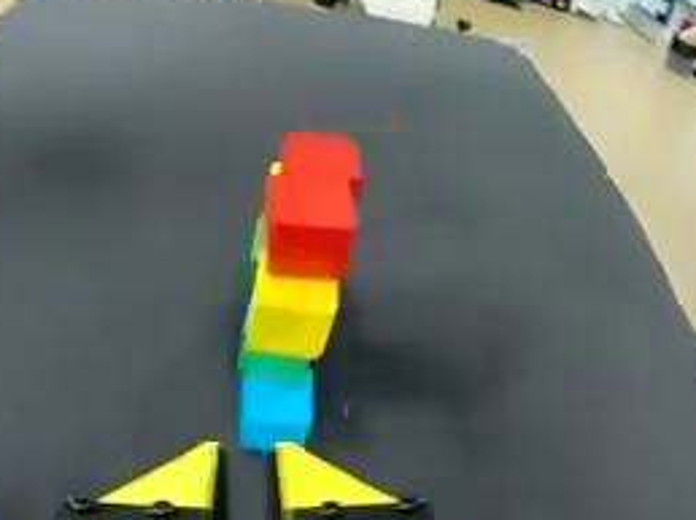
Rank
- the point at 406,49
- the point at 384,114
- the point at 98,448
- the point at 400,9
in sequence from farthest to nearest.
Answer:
the point at 400,9
the point at 406,49
the point at 384,114
the point at 98,448

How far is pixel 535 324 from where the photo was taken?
0.36m

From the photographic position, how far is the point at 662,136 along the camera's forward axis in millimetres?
2611

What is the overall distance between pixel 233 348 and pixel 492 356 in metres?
0.15

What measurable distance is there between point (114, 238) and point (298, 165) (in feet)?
0.55

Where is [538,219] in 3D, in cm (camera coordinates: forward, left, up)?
(44.5, -15.5, 3.2)

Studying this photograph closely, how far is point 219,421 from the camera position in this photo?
26.5 centimetres

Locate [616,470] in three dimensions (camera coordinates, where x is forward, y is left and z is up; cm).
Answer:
(28.9, -15.8, -12.1)

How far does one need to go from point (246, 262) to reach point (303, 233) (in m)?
0.15

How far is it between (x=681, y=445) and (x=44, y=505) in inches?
14.23

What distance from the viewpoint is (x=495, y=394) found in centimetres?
31.2

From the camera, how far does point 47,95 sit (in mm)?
438

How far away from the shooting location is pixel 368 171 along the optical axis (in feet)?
1.46

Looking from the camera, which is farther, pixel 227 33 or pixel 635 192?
pixel 635 192

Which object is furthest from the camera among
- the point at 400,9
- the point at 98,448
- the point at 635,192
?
the point at 400,9

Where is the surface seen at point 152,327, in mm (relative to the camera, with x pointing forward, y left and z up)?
(295, 105, -37)

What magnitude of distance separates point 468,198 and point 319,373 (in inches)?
8.36

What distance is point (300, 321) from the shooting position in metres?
0.22

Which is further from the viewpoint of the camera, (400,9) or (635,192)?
(400,9)

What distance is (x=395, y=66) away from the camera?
1.976 ft

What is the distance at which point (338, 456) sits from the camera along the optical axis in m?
0.27

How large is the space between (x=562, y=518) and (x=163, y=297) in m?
0.25

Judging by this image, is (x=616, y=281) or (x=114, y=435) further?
(x=616, y=281)
